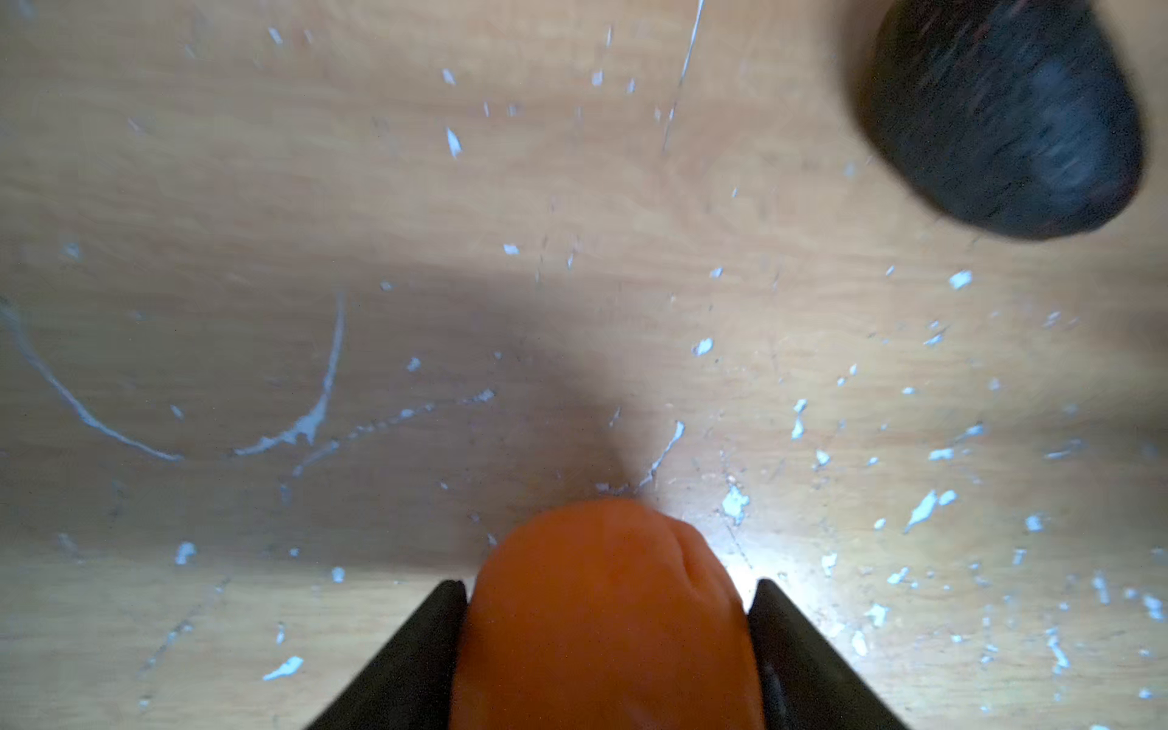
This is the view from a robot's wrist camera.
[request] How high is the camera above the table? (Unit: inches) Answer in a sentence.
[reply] It's 5.4 in up.
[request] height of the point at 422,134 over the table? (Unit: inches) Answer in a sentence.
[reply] Its height is 0.0 in.
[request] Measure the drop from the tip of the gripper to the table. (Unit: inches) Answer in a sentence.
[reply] The drop is 1.6 in.
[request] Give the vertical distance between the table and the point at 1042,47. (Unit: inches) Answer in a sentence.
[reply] Its height is 1.8 in.
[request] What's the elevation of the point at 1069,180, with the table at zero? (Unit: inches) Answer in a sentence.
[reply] Its height is 1.4 in.
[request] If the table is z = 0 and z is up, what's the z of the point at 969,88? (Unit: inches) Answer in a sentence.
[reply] It's 1.4 in up.
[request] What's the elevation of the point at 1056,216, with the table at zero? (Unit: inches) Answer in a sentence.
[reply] It's 1.2 in up.
